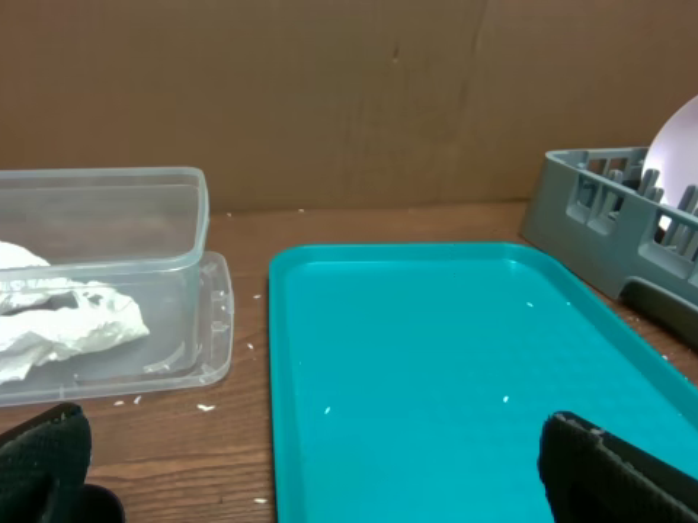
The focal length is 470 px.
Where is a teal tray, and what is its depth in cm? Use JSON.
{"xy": [442, 340], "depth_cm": 39.5}
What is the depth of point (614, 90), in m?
0.634
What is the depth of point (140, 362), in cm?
34.0
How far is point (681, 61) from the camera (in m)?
0.632
